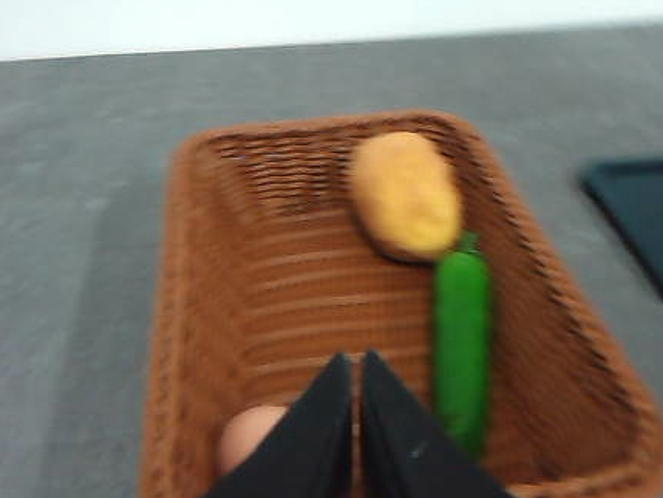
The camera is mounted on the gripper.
Tell me if the orange-yellow fruit at <405, 194> is beyond 21 cm from the camera. Return a boolean. True
90 cm — is the spot at pixel <84, 268> closer than that to the camera? Return a boolean. True
The green vegetable at <464, 328> — depth? 34.1 cm
So is the wicker basket at <238, 299> further from the camera than 20 cm, would you say? Return a boolean. True
Please compute the straight-line distance between the green vegetable at <464, 328> and the orange-yellow fruit at <405, 194>. 8.8 cm
When you look at this picture and think about how far things are from the camera, which would you say is nearer, the spot at pixel <74, 333> or the spot at pixel <147, 61>? The spot at pixel <74, 333>
